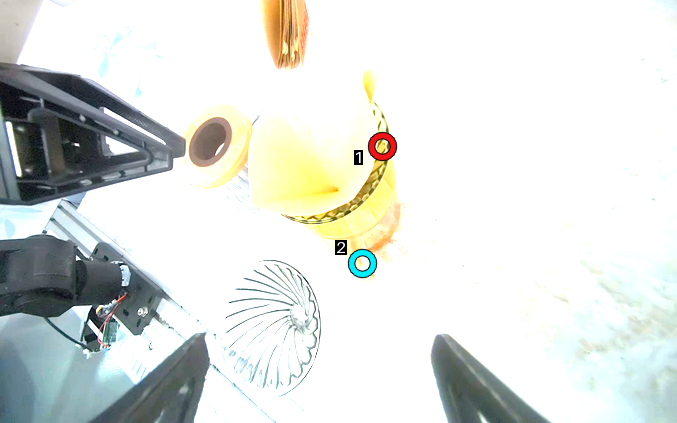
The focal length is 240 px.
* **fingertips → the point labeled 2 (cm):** 18.7
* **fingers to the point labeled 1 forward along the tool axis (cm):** 7.8
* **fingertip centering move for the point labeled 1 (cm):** right: 3.7, up: 5.7
